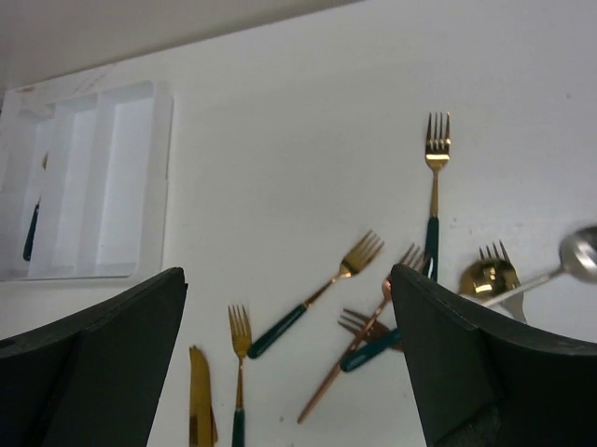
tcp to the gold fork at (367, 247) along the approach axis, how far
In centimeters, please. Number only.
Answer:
15.1
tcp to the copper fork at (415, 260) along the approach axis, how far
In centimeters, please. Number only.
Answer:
13.0
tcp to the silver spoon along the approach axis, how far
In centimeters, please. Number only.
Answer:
10.7
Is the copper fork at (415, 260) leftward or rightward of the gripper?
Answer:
right
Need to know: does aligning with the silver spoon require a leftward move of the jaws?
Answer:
no
